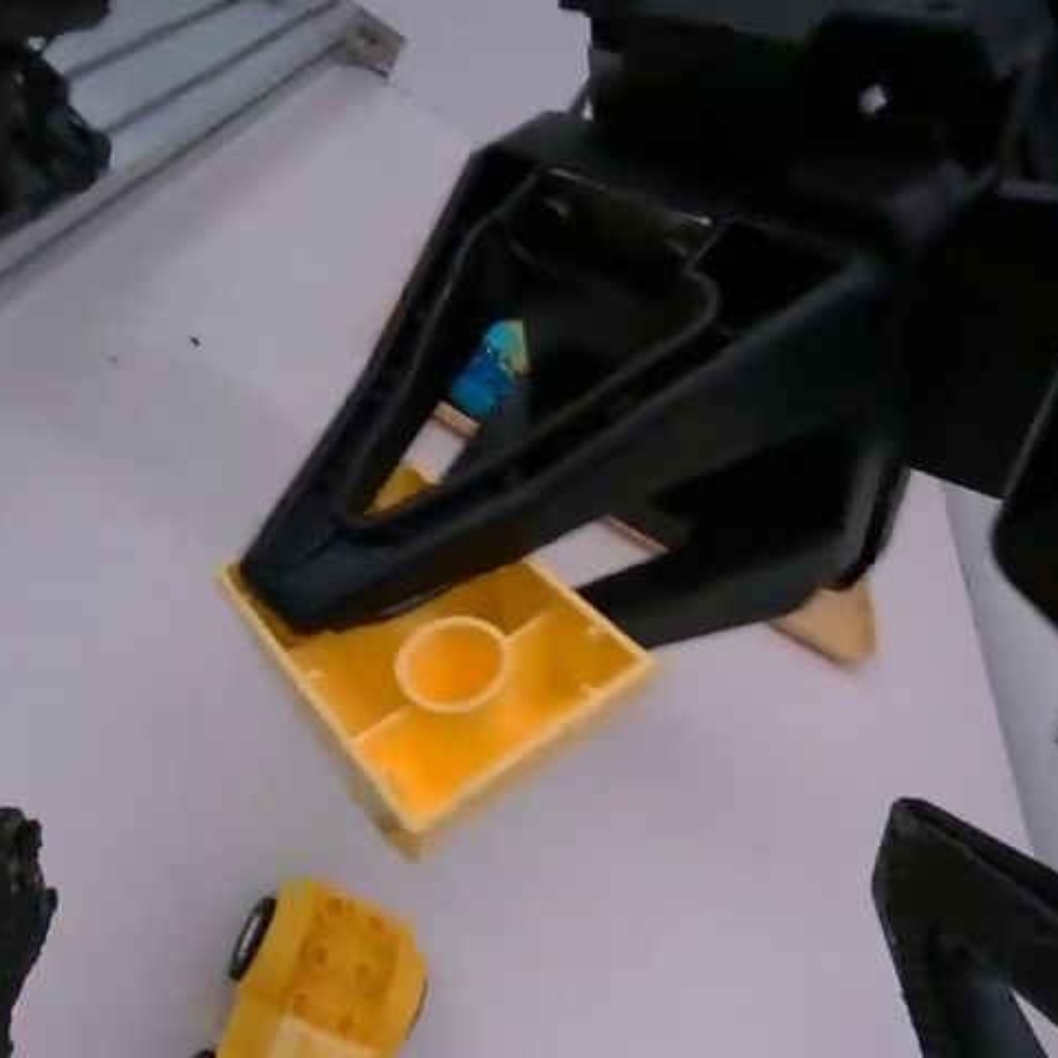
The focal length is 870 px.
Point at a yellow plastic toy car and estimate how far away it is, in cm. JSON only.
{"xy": [327, 970], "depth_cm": 27.7}
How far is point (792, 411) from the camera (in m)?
0.10
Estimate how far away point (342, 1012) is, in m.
0.27
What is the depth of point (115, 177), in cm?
45.0
